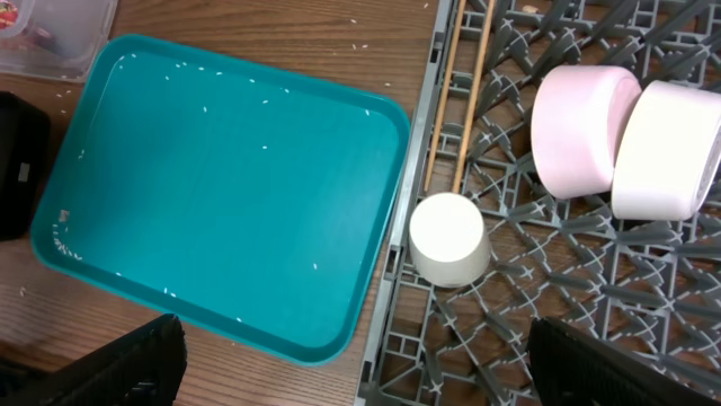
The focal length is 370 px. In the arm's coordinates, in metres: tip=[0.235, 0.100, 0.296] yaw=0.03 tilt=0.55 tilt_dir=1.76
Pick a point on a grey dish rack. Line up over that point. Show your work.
Grey dish rack: at (616, 275)
Going straight down, the gripper lands at: (383, 271)
Gap right in the picture ≈ 0.231 m
Gap up in the picture ≈ -0.009 m
Picture right, in the arm's axes = (cos(yaw), sin(yaw)) = (cos(0.03), sin(0.03)) = (1.000, 0.030)
Picture up, in the arm's axes = (-sin(yaw), cos(yaw)) = (-0.030, 1.000)
Move = gap right × picture right + gap up × picture up = 0.231 × (1.000, 0.030) + (-0.009) × (-0.030, 1.000) = (0.231, -0.002) m
Goal = tip + move = (0.235, 0.100) + (0.231, -0.002) = (0.466, 0.098) m
Distance to move = √(0.231² + (-0.002)²) = 0.231 m
Lined up before the move (within 0.02 m)? 0.231 ≥ 0.02, so no
